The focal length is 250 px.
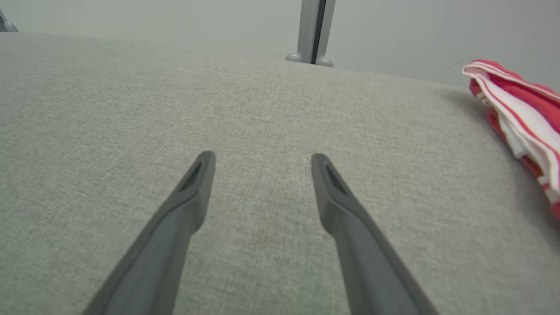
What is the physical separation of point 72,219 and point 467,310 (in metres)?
0.19

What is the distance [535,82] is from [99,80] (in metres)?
0.71

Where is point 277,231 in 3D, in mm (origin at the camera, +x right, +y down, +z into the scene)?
(-2, 37, 126)

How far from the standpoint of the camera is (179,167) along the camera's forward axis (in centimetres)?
14.9

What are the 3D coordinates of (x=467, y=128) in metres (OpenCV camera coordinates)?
(0.151, -0.024, 0.202)

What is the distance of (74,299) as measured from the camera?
99 millimetres

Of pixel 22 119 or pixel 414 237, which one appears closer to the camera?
pixel 414 237

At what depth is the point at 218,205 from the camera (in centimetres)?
13.3

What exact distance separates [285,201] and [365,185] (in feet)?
0.16

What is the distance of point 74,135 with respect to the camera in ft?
0.54

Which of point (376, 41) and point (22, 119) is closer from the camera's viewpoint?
point (22, 119)

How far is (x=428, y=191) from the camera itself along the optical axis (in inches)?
5.94

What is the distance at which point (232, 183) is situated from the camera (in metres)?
0.14

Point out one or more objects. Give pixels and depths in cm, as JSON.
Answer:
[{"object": "folded striped cloth", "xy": [537, 114], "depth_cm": 18.0}]

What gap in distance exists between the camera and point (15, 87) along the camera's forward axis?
207 mm

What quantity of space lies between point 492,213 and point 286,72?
0.20m

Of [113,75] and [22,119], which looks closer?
[22,119]

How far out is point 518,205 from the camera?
0.15 meters
